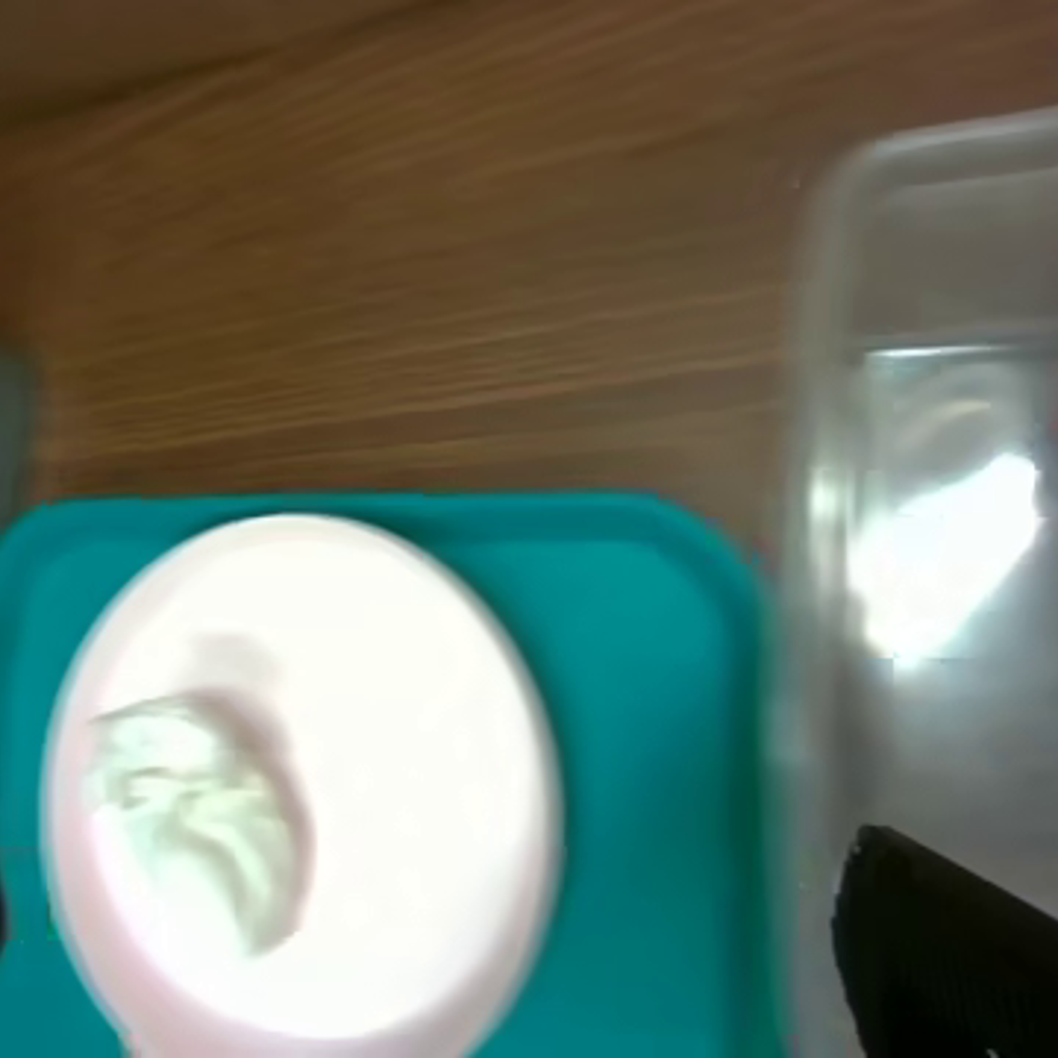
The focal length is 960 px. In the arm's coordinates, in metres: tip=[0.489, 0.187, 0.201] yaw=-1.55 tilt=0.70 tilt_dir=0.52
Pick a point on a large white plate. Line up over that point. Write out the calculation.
Large white plate: at (295, 615)
Where the gripper would land: (676, 755)
Error right in the image ≈ -0.125 m
Error up in the image ≈ 0.044 m
Image right, in the arm's axes = (cos(yaw), sin(yaw)) = (cos(-1.55), sin(-1.55)) = (0.021, -1.000)
Image up, in the arm's axes = (-sin(yaw), cos(yaw)) = (1.000, 0.021)
Move = error right × image right + error up × image up = -0.125 × (0.021, -1.000) + 0.044 × (1.000, 0.021) = (0.041, 0.126) m
New position = tip + move = (0.489, 0.187) + (0.041, 0.126) = (0.530, 0.313) m
Length of the move = √(0.041² + 0.126²) = 0.133 m
Already lined up (within 0.02 m)? 0.133 ≥ 0.02, so no
